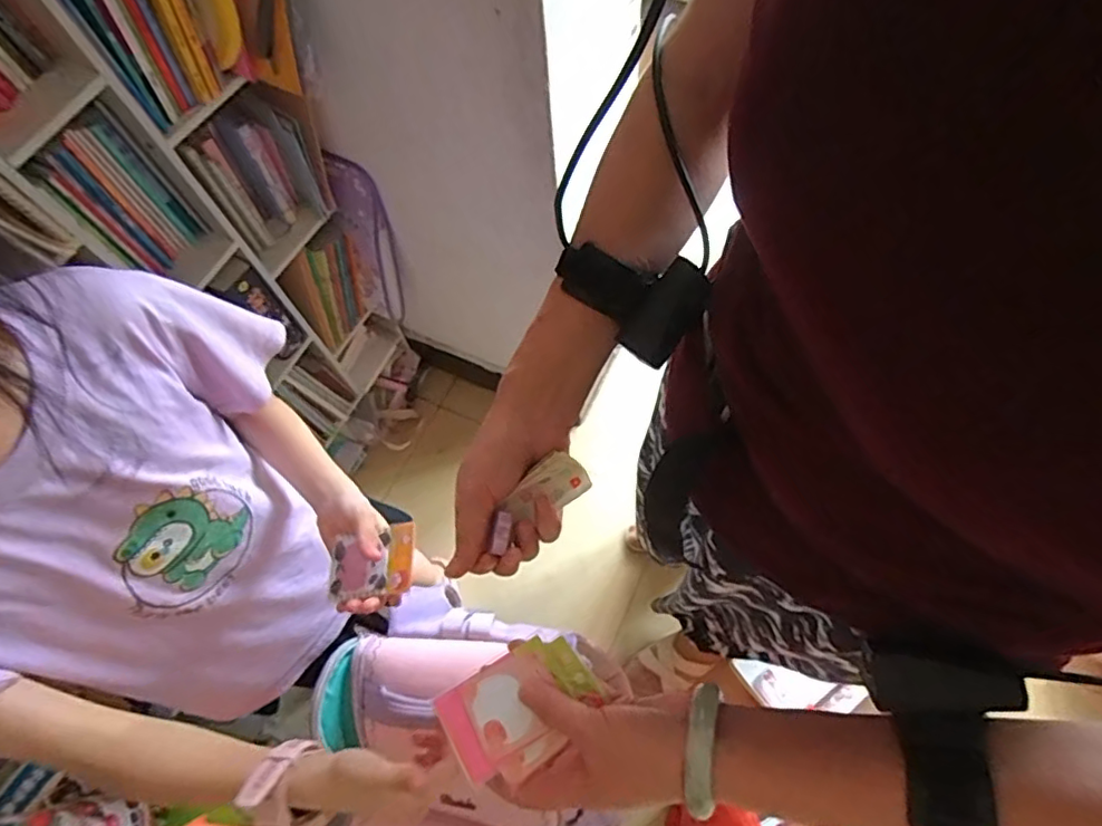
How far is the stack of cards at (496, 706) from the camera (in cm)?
40.8
